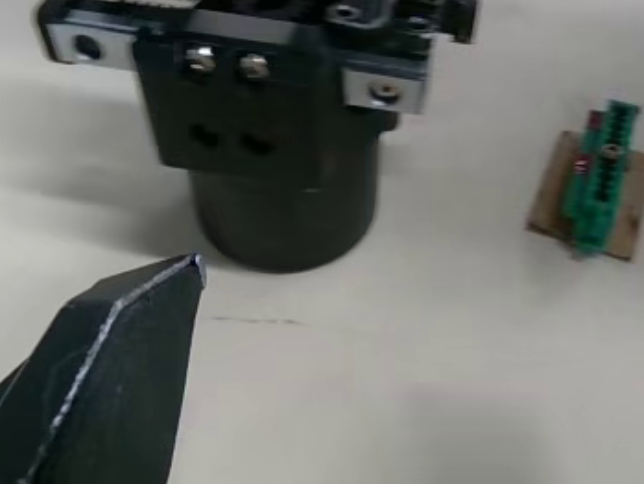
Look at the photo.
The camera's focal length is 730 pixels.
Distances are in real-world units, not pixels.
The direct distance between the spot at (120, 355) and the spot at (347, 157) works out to 3.2 in.
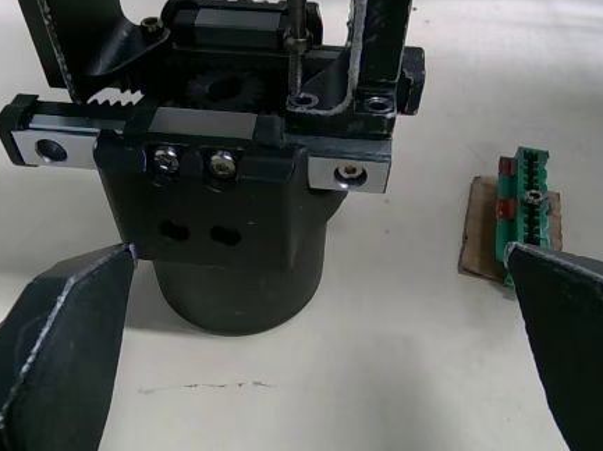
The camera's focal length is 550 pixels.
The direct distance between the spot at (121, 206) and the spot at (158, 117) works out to 0.7 in.
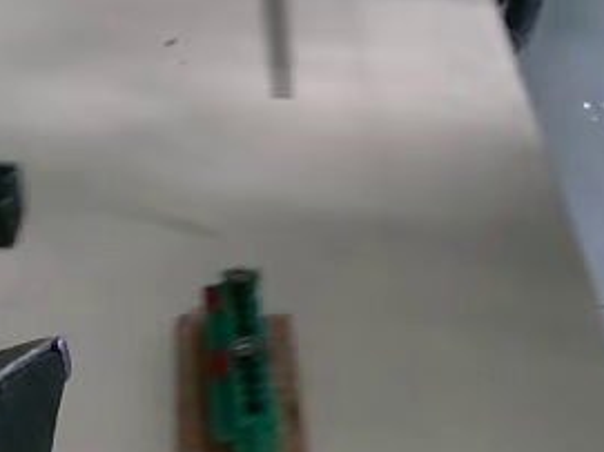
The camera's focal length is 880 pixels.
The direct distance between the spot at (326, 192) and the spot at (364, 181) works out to 0.5 in.
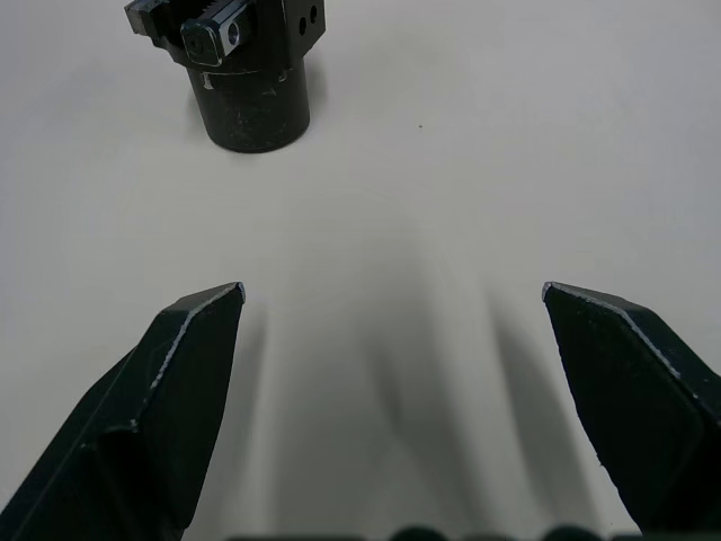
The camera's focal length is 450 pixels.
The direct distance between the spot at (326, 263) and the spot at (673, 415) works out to 4.3 in.
